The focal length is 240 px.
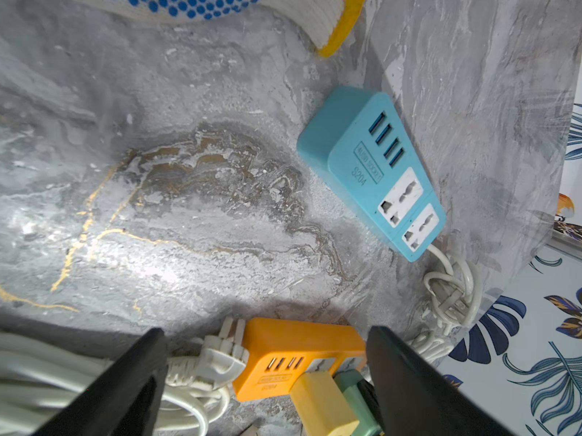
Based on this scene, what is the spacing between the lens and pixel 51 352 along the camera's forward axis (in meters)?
0.12

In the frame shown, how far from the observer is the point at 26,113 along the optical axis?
83 mm

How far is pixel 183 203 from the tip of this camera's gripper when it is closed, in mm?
82

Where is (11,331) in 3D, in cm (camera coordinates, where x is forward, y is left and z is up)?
(11.3, 14.1, -5.4)

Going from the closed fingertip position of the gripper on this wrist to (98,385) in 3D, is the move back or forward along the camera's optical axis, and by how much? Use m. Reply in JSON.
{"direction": "back", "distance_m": 0.030}

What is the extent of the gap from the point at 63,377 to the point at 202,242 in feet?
0.31

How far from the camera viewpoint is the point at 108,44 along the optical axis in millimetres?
87

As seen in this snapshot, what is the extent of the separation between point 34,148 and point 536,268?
89.6 centimetres

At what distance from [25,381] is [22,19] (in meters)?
0.15

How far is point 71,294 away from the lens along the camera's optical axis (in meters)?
0.12

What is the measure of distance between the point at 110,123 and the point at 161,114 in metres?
0.02

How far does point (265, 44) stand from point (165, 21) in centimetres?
4.6

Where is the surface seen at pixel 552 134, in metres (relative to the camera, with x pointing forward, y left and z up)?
(0.339, -0.333, 0.101)

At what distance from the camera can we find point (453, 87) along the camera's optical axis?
0.658ft

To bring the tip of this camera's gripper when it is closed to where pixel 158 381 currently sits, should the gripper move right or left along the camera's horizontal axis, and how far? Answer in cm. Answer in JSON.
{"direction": "left", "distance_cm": 4.1}

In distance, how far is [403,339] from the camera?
39.8 centimetres

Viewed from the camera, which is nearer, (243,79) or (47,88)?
(47,88)

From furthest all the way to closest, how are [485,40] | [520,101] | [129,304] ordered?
1. [520,101]
2. [485,40]
3. [129,304]

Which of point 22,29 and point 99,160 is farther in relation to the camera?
point 99,160

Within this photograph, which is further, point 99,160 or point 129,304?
point 129,304

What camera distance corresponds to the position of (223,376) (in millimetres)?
166

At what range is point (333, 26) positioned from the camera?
0.398 ft

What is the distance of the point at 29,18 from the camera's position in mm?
73

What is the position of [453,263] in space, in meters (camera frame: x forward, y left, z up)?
(0.331, -0.204, -0.054)

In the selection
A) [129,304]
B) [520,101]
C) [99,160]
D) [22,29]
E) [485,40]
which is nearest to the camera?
[22,29]

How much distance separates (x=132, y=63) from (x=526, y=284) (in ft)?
2.82

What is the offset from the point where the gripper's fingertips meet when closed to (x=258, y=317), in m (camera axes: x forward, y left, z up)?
(0.108, 0.020, -0.031)
